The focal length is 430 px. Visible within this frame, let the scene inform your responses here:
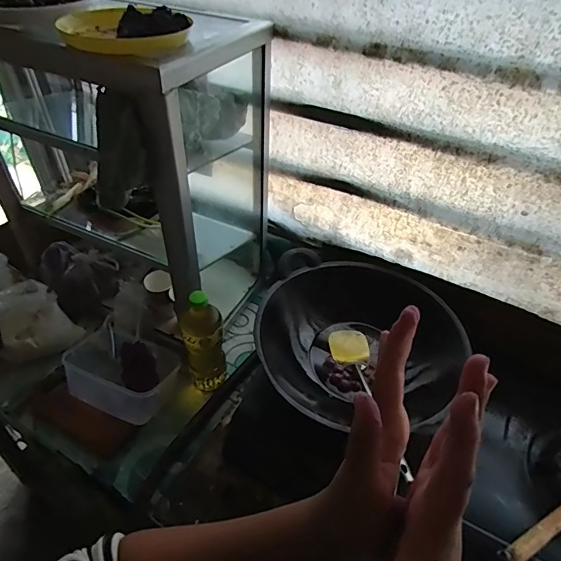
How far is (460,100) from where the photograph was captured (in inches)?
25.49

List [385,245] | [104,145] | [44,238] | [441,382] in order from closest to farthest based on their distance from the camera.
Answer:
[104,145], [441,382], [385,245], [44,238]

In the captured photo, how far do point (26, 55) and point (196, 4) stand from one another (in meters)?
0.303

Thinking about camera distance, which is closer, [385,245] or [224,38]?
[224,38]

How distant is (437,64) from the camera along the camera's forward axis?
63.4 cm

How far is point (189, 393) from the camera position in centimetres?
85.4

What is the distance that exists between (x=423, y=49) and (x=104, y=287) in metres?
0.803

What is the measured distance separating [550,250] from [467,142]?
8.88 inches

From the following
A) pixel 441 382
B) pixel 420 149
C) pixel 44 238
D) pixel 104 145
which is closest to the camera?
pixel 104 145

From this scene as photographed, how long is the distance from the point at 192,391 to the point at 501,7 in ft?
2.611

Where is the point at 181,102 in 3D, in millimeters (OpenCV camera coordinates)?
(-139, -250, 597)

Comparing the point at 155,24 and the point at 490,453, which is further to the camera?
the point at 490,453

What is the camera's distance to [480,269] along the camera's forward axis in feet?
2.637

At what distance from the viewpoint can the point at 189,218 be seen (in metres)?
0.687

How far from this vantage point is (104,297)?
1.005 meters

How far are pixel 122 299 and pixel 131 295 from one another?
20 millimetres

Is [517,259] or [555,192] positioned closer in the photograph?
[555,192]

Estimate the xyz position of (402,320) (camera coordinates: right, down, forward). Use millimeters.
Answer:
(80, 26, 285)

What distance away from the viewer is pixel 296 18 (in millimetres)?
688

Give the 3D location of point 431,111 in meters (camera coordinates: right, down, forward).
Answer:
(0.238, -0.268, 0.681)

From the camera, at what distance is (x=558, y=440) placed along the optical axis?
2.346 feet

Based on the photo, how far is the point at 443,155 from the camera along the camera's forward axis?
2.335 feet

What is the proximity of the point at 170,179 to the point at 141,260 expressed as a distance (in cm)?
44.8
